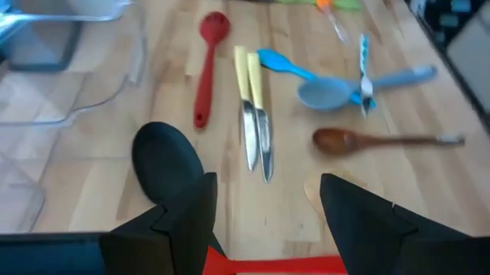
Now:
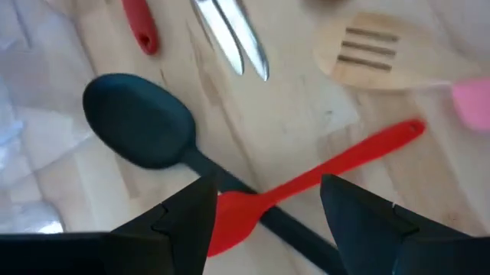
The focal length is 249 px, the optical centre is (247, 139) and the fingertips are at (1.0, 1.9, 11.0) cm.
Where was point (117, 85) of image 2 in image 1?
[165, 134]
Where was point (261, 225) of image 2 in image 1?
out of view
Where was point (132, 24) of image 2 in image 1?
[196, 103]
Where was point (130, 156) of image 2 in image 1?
[142, 185]
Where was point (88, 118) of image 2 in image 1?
[131, 144]
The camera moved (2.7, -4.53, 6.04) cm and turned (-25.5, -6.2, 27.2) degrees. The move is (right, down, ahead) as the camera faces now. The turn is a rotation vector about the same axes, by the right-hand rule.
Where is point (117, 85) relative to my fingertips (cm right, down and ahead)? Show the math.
Same point in image 1: (165, 134)
Lens distortion: small
Corrected for the turn = (165, 134) rotated by (25.5, 6.2, -27.2) degrees = (168, 57)
Shift in x = 168 − 117 = 51 px
Pixels from centre = 168 − 247 = -79 px
Depth = (focal length × move right − pixels from centre × move ahead) ÷ shift = (249 × 2.7 − (-79) × 6.04) ÷ 51 = (672.3 − (-477.16)) ÷ 51 = 1149.46 ÷ 51 = 22.5 cm
Right of the camera = (x − centre x) × depth ÷ focal length = (117 − 247) × 22.5 ÷ 249 = -11.7 cm
Down from the camera = (y − centre y) × depth ÷ focal length = (85 − 139) × 22.5 ÷ 249 = -4.9 cm
Offset = (right, down, depth) − fingertips = (-11.7, -4.9, 22.5) − (1.0, 1.9, 11.0) = (-12.7, -6.8, 11.5) cm
Would the fingertips close on that exact spot? no
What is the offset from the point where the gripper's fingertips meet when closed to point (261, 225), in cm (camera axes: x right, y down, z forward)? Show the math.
Same point in image 1: out of view, so can't triangulate
Depth ≈ 20.9 cm
Right of the camera = (x − centre x) × depth ÷ focal length = (261 − 247) × 20.9 ÷ 249 = 1.2 cm
Down from the camera = (y − centre y) × depth ÷ focal length = (225 − 139) × 20.9 ÷ 249 = 7.2 cm
Offset = (right, down, depth) − fingertips = (1.2, 7.2, 20.9) − (1.0, 1.9, 11.0) = (0.2, 5.3, 9.9) cm
Would the fingertips close on that exact spot? no
